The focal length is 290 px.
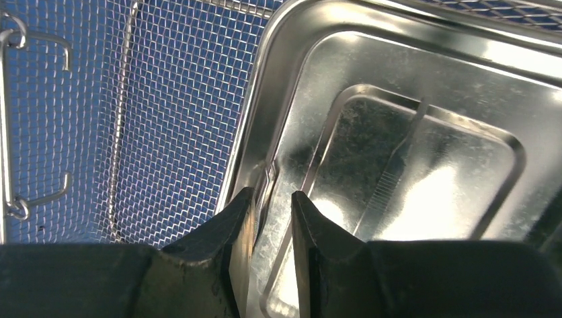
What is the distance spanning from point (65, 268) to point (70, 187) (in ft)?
0.776

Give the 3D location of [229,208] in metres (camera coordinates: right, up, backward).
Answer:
(-0.020, -0.019, -0.112)

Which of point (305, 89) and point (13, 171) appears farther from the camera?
point (13, 171)

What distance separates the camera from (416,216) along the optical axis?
0.474ft

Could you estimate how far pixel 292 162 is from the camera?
161 mm

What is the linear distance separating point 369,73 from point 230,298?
0.110 metres

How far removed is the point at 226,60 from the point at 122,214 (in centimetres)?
16.1

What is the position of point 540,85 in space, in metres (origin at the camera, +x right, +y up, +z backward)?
(0.103, 0.029, -0.115)

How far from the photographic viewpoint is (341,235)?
0.086 m

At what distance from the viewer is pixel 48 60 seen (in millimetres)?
176

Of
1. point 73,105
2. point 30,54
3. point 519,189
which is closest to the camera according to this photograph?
point 519,189

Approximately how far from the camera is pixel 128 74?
0.208 meters

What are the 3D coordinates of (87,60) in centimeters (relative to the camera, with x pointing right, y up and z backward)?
(-13.4, 6.8, -19.7)

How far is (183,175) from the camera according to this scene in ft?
0.685

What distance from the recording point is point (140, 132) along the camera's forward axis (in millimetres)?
216

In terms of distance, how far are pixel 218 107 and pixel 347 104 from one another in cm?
8.7

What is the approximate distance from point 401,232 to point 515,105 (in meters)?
0.075

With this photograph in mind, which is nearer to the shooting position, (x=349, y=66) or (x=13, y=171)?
(x=349, y=66)

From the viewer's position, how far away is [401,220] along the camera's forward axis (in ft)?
0.485

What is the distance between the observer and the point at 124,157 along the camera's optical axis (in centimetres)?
22.7

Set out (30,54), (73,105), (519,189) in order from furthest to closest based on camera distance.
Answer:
(73,105) → (30,54) → (519,189)

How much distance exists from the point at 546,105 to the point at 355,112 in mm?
74
